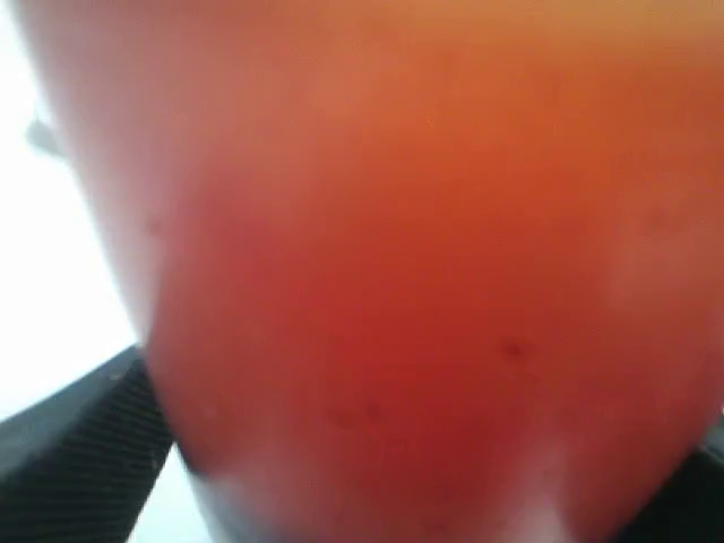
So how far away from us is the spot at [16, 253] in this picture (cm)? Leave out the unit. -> 21.0
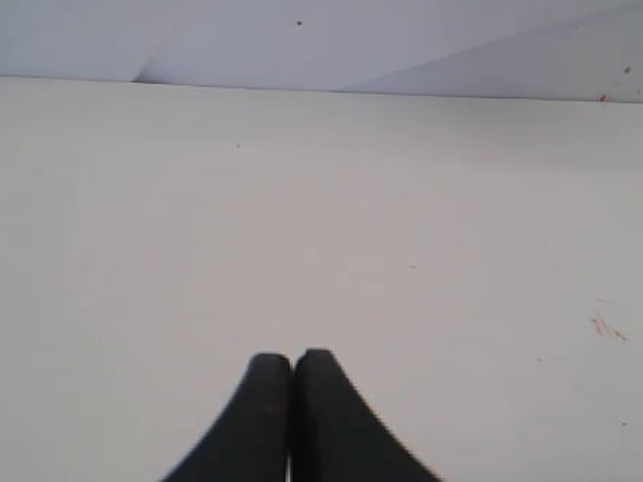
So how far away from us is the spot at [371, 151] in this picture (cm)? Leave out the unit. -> 56.8
